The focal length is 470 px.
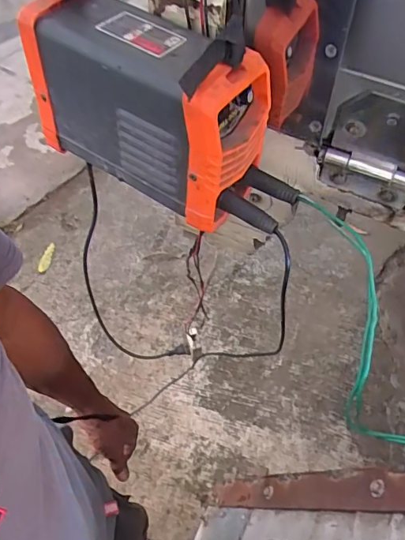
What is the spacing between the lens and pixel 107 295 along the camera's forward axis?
198.5 cm

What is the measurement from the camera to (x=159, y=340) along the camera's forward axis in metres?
1.766

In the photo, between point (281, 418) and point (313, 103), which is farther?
point (281, 418)

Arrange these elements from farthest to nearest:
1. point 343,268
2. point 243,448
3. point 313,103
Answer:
point 343,268, point 243,448, point 313,103

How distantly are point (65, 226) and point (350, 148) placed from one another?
79.84 inches

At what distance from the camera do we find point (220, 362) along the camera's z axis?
1.648m

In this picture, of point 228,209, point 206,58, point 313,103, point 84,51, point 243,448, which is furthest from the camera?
point 243,448

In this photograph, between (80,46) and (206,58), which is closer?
(206,58)

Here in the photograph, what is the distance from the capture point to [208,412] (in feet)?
5.074

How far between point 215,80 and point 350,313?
146.0 centimetres

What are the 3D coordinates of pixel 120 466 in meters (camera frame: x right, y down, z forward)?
(-0.123, 0.294, 0.711)

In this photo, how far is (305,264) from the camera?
1905mm

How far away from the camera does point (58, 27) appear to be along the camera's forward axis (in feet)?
1.498

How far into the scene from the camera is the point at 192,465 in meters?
1.435

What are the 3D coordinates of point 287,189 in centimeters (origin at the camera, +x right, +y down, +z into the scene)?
(9.1, -8.7, 50.3)

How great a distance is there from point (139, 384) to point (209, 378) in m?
0.251

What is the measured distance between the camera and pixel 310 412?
58.24 inches

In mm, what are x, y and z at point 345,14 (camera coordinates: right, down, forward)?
(183, -327, 601)

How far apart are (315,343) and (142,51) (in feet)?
4.499

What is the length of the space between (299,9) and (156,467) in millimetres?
1330

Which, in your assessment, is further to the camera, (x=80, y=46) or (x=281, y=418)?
(x=281, y=418)

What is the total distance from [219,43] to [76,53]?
14.3cm

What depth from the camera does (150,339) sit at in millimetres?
1778
